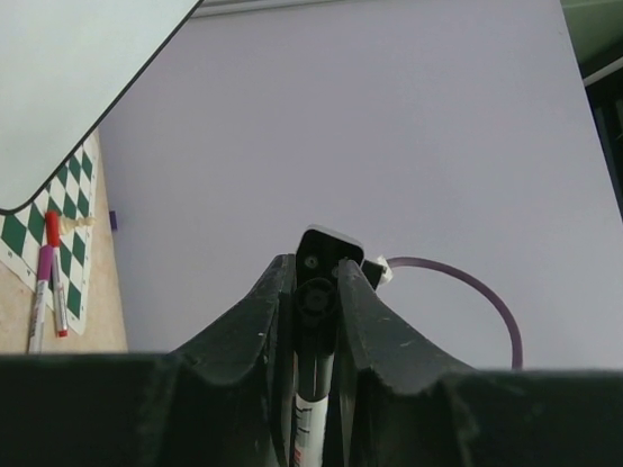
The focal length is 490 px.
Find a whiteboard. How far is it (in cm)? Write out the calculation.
Pixel: (380, 119)
Edge pixels: (120, 225), (607, 173)
Apparent size = sqrt((607 - 120)^2 + (225 - 173)^2) = 490 px
Actual size: about 92.7 cm
Depth = focal length * actual size / apparent size = 490 * 92.7 / 490 = 92.7 cm
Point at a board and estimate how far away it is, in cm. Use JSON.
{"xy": [9, 234], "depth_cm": 46.7}
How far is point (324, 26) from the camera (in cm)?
93.6
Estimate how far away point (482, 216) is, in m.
0.91
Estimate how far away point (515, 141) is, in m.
0.94
